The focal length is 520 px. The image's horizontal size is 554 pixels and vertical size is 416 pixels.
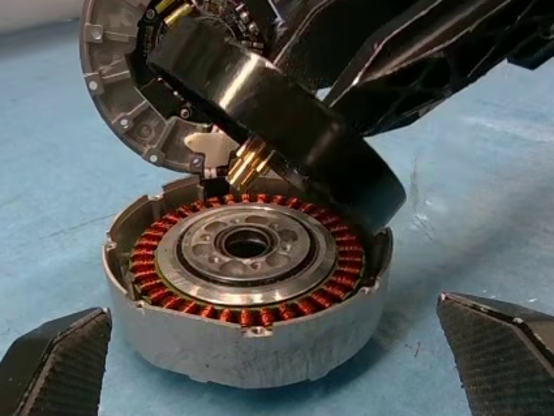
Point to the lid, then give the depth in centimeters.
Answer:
[107,50], 16.5 centimeters

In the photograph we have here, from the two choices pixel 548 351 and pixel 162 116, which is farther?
pixel 162 116

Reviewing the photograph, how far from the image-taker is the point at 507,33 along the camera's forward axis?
4.99 inches

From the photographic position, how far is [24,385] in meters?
0.07

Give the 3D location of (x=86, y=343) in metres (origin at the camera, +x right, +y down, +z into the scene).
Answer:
(-0.035, 0.025, 0.089)

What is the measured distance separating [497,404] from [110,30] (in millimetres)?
149

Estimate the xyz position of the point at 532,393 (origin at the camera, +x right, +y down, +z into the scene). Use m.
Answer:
(0.037, 0.027, 0.076)

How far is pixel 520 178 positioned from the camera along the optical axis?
0.880ft

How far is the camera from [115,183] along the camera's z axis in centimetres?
27.0

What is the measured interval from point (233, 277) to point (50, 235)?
0.12 metres

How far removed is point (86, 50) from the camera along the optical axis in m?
0.16

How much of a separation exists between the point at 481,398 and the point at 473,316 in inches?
0.57

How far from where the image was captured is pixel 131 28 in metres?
0.17

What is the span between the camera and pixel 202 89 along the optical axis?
0.12 metres

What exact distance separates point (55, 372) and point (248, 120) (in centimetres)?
6.5

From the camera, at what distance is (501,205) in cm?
24.7

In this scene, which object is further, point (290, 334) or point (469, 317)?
point (290, 334)

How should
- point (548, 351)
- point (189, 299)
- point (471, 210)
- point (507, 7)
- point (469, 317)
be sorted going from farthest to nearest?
point (471, 210)
point (189, 299)
point (507, 7)
point (469, 317)
point (548, 351)

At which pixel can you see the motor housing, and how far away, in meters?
[245,291], 0.151 meters
